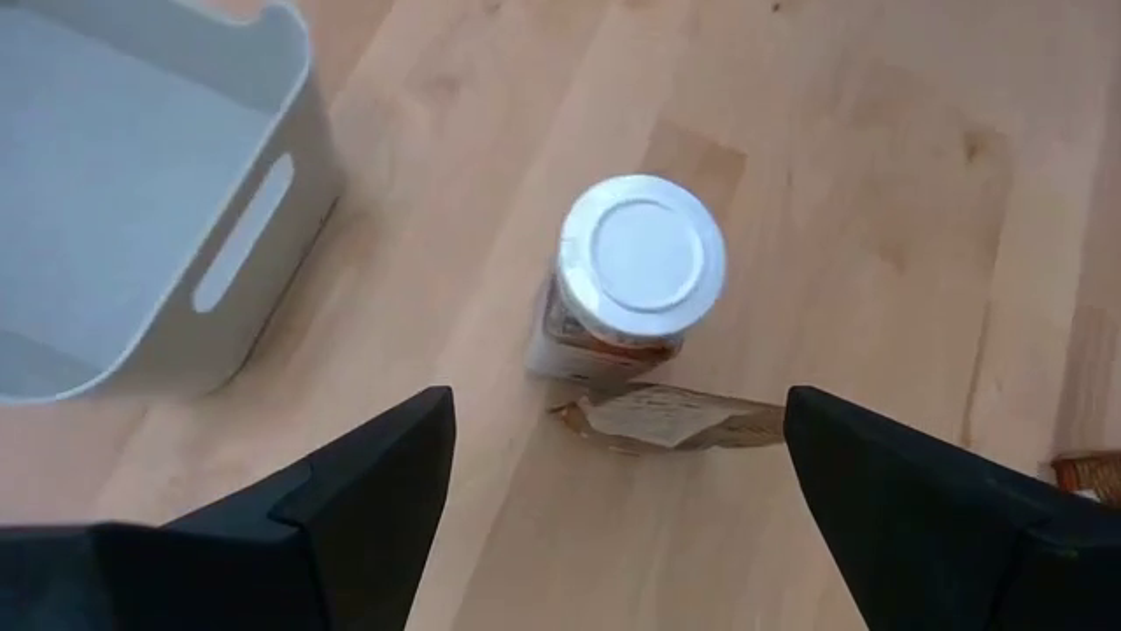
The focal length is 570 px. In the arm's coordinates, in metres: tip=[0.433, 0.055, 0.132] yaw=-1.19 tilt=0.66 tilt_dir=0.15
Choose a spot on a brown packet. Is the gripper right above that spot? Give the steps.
Brown packet: pixel (636, 418)
Going straight down, the gripper lands at: (536, 457)
Gap right in the image ≈ 0.023 m
Gap up in the image ≈ 0.008 m
Image right, in the arm's axes = (cos(yaw), sin(yaw)) = (cos(-1.19), sin(-1.19)) = (0.372, -0.928)
Image up, in the arm's axes = (-sin(yaw), cos(yaw)) = (0.928, 0.372)
Move = gap right × image right + gap up × image up = 0.023 × (0.372, -0.928) + 0.008 × (0.928, 0.372) = (0.016, -0.018) m
New position = tip + move = (0.433, 0.055) + (0.016, -0.018) = (0.449, 0.037) m
Length of the move = √(0.016² + (-0.018)²) = 0.024 m
Lined up (within 0.02 m)? 0.024 ≥ 0.02, so no
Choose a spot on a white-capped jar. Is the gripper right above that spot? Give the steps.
White-capped jar: pixel (636, 279)
Going straight down, the gripper lands at: (536, 457)
Gap right in the image ≈ 0.012 m
Gap up in the image ≈ 0.038 m
Image right, in the arm's axes = (cos(yaw), sin(yaw)) = (cos(-1.19), sin(-1.19)) = (0.372, -0.928)
Image up, in the arm's axes = (-sin(yaw), cos(yaw)) = (0.928, 0.372)
Move = gap right × image right + gap up × image up = 0.012 × (0.372, -0.928) + 0.038 × (0.928, 0.372) = (0.040, 0.003) m
New position = tip + move = (0.433, 0.055) + (0.040, 0.003) = (0.473, 0.058) m
Length of the move = √(0.040² + 0.003²) = 0.040 m
Lined up (within 0.02 m)? 0.040 ≥ 0.02, so no
